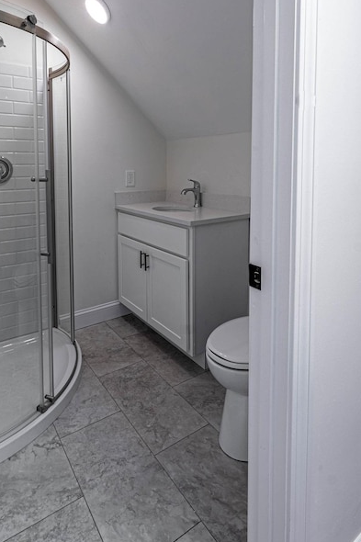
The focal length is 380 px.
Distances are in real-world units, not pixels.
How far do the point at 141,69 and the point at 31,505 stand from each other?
2336 mm

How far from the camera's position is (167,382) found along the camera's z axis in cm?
214

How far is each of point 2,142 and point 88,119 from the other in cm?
106

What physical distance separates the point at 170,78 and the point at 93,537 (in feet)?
7.45

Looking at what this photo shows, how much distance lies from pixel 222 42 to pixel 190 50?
0.72 feet

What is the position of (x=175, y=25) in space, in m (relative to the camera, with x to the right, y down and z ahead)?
(-0.03, -1.26, 1.85)

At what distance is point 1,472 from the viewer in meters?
1.49

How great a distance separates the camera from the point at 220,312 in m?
2.22

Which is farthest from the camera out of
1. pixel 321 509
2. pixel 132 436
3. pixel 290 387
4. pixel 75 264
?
pixel 75 264

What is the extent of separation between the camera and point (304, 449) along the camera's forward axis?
0.88 metres

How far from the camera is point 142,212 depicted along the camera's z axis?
2.40m

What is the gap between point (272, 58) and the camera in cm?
74

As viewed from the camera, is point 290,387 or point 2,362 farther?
point 2,362

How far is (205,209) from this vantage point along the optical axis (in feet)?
8.43

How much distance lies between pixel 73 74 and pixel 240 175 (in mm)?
1320

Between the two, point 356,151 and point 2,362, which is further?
point 2,362

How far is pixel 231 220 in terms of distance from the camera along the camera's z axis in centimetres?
220

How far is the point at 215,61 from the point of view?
76.2 inches

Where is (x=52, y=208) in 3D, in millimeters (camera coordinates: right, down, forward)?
(-705, -346, 2010)

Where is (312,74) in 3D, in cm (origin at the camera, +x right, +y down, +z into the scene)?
(25, -38, 74)

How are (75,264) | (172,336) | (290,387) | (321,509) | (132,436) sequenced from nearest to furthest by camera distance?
(290,387) → (321,509) → (132,436) → (172,336) → (75,264)

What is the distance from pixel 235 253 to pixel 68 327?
43.9 inches

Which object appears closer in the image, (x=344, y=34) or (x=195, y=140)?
(x=344, y=34)
